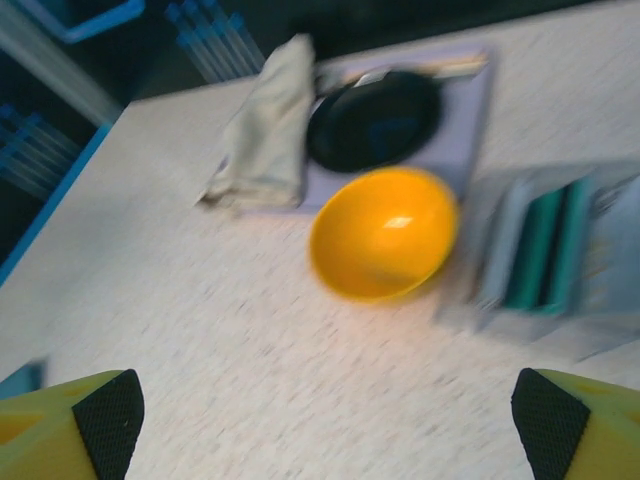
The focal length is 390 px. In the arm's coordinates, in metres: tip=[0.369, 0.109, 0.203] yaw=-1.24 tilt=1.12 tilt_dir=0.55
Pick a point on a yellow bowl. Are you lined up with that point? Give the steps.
Yellow bowl: pixel (383, 235)
Where the gripper would land if it went straight down: (461, 467)
Error right in the picture ≈ -0.025 m
Error up in the picture ≈ 0.167 m
Picture right, in the arm's axes = (cos(yaw), sin(yaw)) = (cos(-1.24), sin(-1.24)) = (0.325, -0.946)
Picture up, in the arm's axes = (-sin(yaw), cos(yaw)) = (0.946, 0.325)
Move = error right × picture right + error up × picture up = -0.025 × (0.325, -0.946) + 0.167 × (0.946, 0.325) = (0.150, 0.078) m
New position = tip + move = (0.369, 0.109) + (0.150, 0.078) = (0.519, 0.187) m
Distance to move = √(0.150² + 0.078²) = 0.169 m
Lined up (within 0.02 m)? 0.169 ≥ 0.02, so no
